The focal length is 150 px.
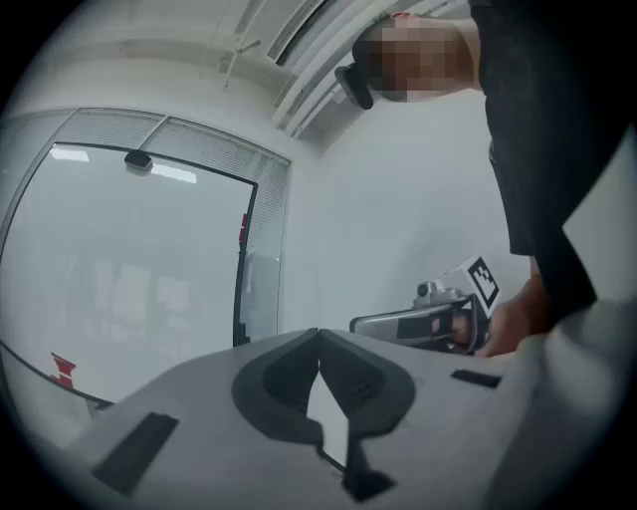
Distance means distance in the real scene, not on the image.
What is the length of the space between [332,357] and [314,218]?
109.1 centimetres

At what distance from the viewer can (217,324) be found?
399mm

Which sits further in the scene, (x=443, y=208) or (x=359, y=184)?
(x=359, y=184)

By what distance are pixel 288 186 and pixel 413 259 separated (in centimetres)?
97.4

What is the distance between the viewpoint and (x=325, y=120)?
143.4cm

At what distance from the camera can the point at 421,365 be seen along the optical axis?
1.80 inches

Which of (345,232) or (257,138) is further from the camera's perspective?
(257,138)

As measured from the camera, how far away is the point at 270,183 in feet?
3.349

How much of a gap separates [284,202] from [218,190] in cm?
58.2

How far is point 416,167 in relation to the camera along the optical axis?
58.3cm

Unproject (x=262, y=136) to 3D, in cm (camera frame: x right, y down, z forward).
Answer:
(-47.3, -99.3, 102.7)

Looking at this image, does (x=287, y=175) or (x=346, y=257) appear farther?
(x=287, y=175)

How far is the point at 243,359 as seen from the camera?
0.198 feet

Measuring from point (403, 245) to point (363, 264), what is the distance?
0.697 ft

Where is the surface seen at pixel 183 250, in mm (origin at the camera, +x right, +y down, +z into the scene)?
(-432, -14, 386)

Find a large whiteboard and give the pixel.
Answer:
[128,268]

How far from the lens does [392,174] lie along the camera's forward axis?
688mm

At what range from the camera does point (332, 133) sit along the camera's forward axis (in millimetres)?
1294
